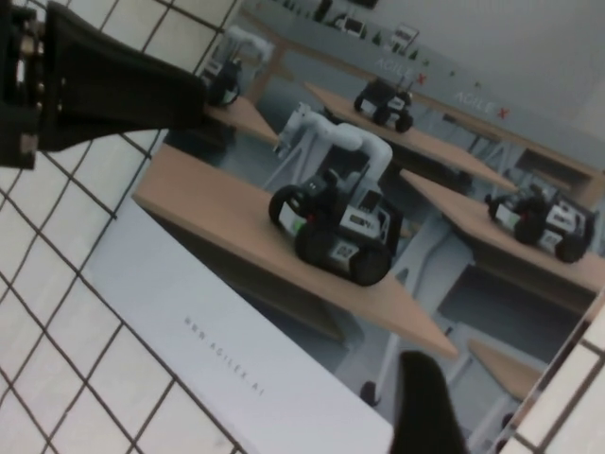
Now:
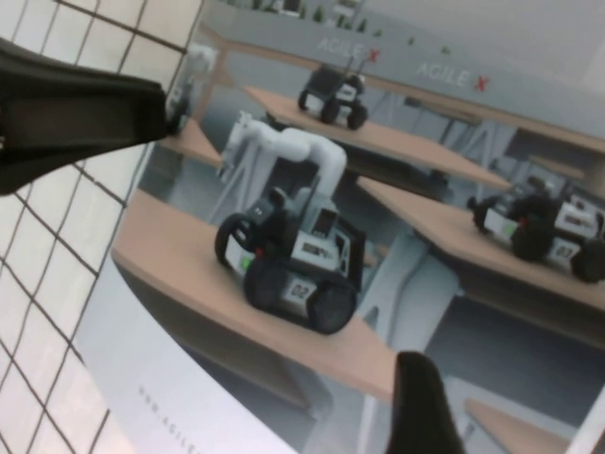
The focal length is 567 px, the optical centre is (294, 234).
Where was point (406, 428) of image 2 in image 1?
on the gripper
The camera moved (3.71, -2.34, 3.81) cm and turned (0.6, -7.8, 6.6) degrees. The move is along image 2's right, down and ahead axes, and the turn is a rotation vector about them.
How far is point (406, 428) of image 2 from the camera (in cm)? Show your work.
Match in image 1: it moves with the camera, so can't triangulate
Estimated depth ≈ 8.5 cm
